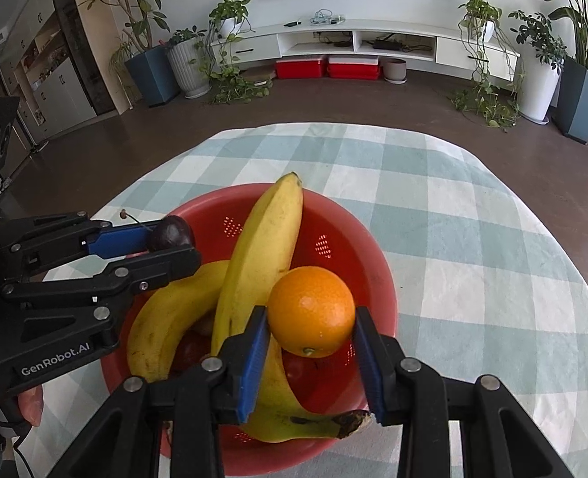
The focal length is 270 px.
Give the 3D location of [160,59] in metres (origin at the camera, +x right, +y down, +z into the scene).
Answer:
(-1.135, -1.491, 1.707)

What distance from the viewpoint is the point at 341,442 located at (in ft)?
0.443

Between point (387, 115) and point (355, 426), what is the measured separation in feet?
4.843

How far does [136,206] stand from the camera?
32.0 centimetres

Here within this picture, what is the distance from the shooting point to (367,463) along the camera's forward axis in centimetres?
12.3

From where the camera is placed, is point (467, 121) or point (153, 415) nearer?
point (153, 415)

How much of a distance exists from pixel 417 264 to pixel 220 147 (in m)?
0.304

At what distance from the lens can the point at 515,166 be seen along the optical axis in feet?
3.055

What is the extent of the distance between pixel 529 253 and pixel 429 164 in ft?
0.497

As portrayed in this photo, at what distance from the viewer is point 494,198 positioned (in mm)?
232

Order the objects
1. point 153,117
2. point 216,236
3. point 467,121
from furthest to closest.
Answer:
point 153,117 > point 467,121 > point 216,236

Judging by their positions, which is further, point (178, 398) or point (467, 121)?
point (467, 121)

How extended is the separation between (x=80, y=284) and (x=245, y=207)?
0.143 meters

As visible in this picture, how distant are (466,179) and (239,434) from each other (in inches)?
12.33

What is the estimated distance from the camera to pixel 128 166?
1.490 metres

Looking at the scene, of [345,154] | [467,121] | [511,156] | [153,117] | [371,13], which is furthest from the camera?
[153,117]

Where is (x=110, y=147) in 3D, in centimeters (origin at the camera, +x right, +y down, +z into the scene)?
(-153.1, -75.9, 179.7)

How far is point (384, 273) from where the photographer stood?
0.472ft

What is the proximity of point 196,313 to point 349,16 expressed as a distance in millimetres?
2094

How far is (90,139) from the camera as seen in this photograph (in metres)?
2.137

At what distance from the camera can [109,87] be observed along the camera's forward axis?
2.019 m

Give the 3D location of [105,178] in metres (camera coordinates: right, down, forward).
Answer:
(-1.267, -0.407, 1.483)
